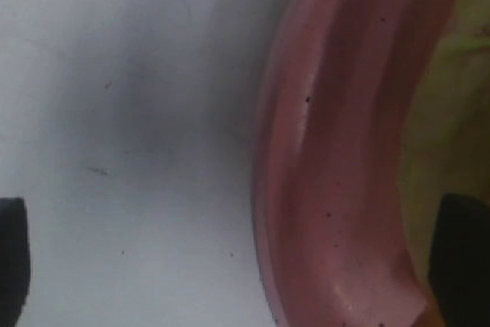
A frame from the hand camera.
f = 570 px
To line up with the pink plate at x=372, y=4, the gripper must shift right.
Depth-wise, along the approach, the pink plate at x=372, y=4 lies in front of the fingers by 5.6 cm.
